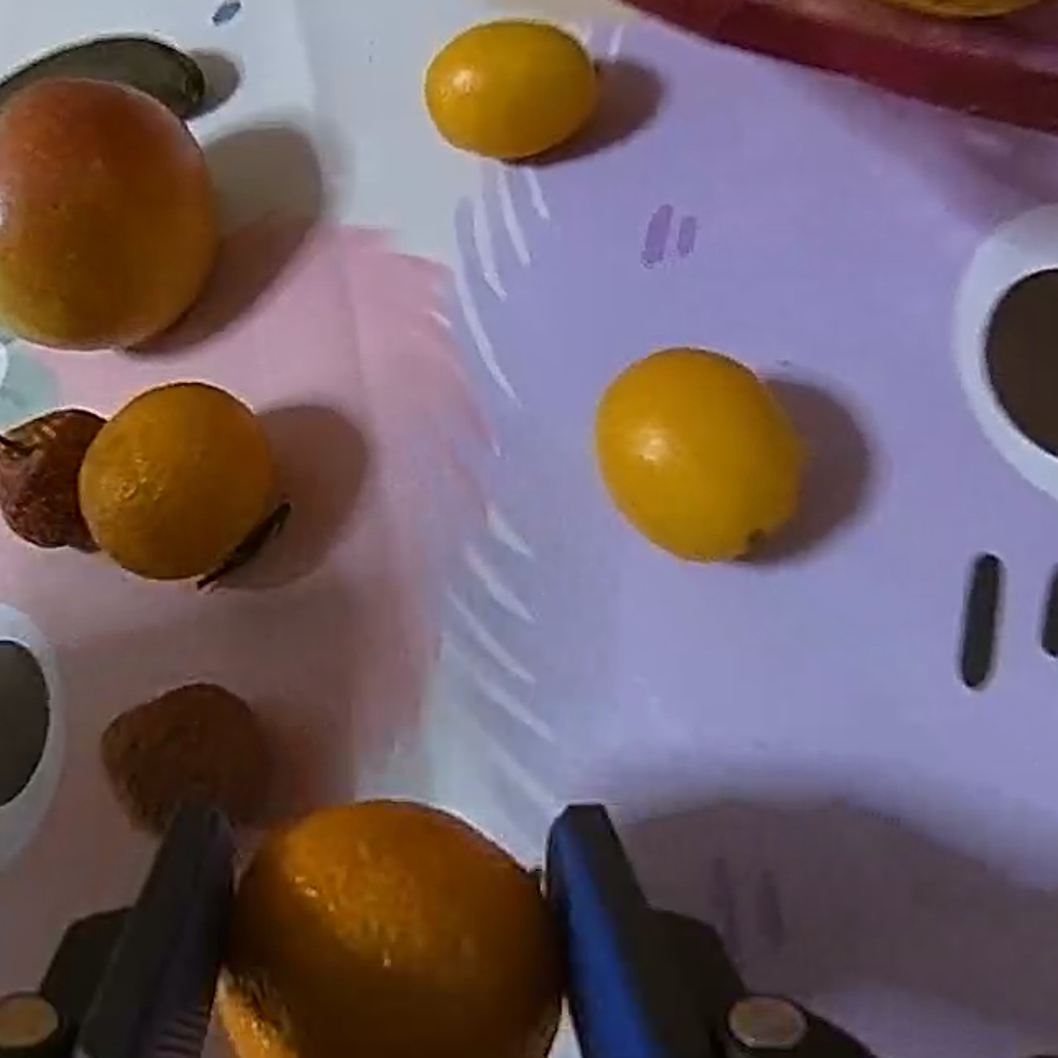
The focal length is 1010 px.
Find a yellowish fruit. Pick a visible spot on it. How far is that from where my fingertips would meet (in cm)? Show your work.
Where the fingertips would meet: at (397, 847), depth: about 12.9 cm
Yellowish fruit: at (699, 457), depth: about 14.5 cm
Forward = object depth - fingertip depth = 14.5 - 12.9 = 1.6 cm
Right of the fingertips: about 4.5 cm
Down from the fingertips: about -5.3 cm
Straight-line distance = sqrt(forward^2 + right^2 + down^2) = sqrt(1.6^2 + 4.5^2 + (-5.3)^2) = 7.1 cm
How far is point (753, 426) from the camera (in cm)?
14.4
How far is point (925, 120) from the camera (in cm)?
17.0
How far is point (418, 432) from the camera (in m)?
0.20
